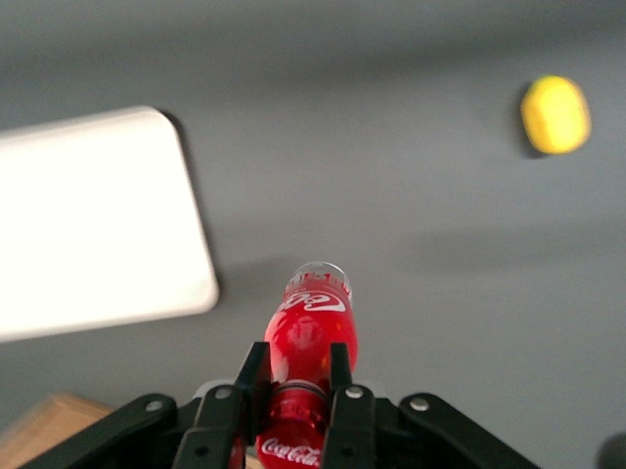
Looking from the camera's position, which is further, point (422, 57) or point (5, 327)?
point (5, 327)

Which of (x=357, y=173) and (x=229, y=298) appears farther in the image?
(x=229, y=298)

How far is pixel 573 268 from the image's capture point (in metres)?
0.48

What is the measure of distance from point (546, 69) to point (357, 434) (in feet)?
1.59

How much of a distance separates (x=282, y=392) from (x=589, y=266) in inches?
19.87

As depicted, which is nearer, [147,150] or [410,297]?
[147,150]

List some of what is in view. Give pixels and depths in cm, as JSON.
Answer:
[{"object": "bottle", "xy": [311, 337], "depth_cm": 17.2}]

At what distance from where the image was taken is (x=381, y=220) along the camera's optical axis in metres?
0.47

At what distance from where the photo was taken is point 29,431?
50.2cm

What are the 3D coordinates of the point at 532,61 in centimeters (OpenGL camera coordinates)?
(24.4, 19.7, -42.3)

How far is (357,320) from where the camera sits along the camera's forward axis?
511mm

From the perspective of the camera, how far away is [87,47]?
43.0 cm

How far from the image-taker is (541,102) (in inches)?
15.96

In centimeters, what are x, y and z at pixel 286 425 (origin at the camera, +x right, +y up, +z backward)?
(-1.0, -6.4, -12.5)

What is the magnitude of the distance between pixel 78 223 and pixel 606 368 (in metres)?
0.74

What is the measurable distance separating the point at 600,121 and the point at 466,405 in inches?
16.21

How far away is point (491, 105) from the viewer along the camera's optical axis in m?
0.44

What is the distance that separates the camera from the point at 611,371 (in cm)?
52.2
